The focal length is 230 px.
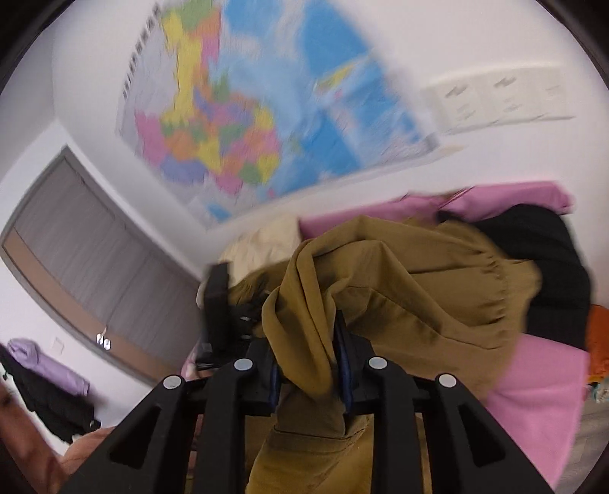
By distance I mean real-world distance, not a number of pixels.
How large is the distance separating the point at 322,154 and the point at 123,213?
158.3cm

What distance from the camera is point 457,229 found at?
30.1 centimetres

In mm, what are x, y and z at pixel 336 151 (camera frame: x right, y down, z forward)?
(62, -220, 425)

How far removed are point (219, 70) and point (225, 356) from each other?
1.676 ft

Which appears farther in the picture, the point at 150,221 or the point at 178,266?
the point at 178,266

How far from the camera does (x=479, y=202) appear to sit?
330 millimetres

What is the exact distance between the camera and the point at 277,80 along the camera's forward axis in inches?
13.06

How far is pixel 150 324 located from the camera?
4.651 ft

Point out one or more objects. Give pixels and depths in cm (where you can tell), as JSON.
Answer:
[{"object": "grey door", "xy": [95, 274]}, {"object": "map", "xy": [259, 118], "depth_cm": 42.0}, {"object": "black garment", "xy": [541, 262]}, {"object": "jacket", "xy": [400, 289]}]

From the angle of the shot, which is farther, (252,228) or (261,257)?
(252,228)

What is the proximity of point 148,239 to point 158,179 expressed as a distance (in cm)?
82.9

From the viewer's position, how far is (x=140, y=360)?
1.336 meters

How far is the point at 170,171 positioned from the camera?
0.720 metres

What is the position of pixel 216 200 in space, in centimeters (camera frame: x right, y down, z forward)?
(-31.5, -21.9, 76.2)

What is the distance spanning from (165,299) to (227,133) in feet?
4.776

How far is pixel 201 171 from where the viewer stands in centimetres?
65.3

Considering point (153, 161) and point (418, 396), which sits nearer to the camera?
point (418, 396)

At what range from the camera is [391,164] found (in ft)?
1.312
